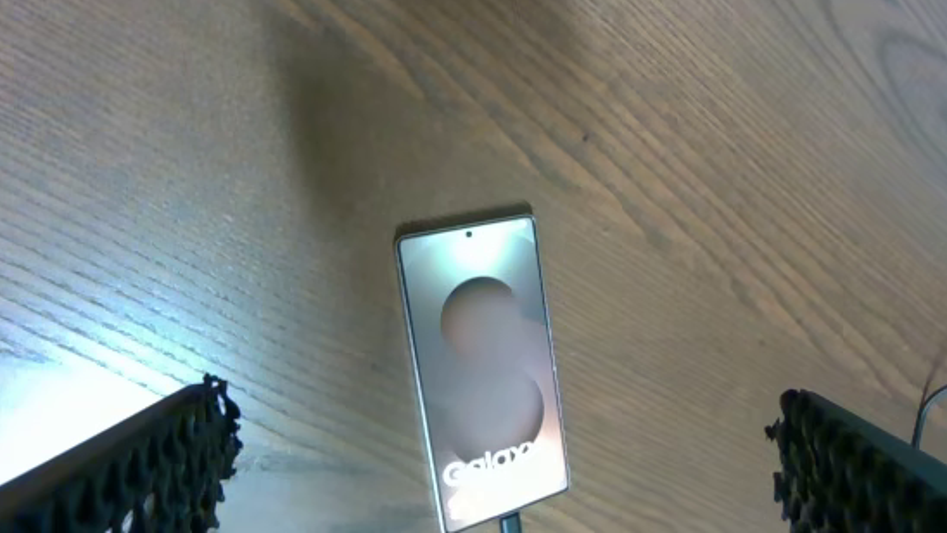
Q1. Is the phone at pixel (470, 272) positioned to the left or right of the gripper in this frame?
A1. left

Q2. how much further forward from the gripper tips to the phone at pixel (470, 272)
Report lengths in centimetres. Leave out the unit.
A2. 18.3

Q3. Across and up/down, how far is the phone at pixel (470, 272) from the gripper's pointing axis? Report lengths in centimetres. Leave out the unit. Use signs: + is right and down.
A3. (-2.3, 8.2)

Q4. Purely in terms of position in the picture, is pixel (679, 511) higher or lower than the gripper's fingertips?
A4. lower

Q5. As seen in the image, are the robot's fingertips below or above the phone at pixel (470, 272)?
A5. below

